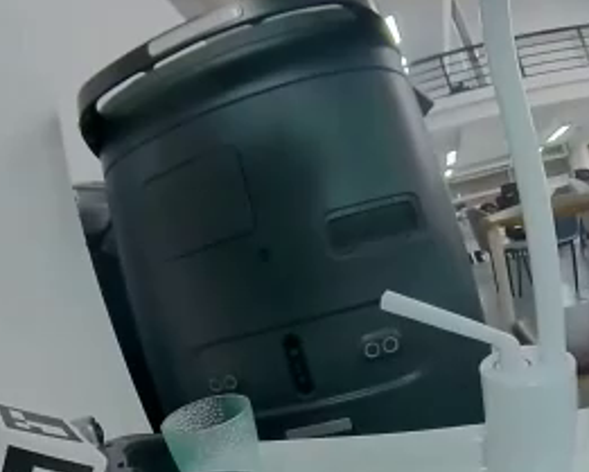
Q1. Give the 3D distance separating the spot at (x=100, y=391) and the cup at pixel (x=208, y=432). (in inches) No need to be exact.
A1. Roughly 10 inches

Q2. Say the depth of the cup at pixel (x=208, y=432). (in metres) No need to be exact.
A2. Roughly 0.23 metres

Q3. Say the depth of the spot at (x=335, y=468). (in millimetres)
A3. Roughly 253 millimetres

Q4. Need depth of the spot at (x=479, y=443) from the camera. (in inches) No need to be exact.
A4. Roughly 9 inches

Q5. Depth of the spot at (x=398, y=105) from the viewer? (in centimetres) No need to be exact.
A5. Roughly 47 centimetres

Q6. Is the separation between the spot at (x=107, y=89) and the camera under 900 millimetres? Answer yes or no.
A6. Yes

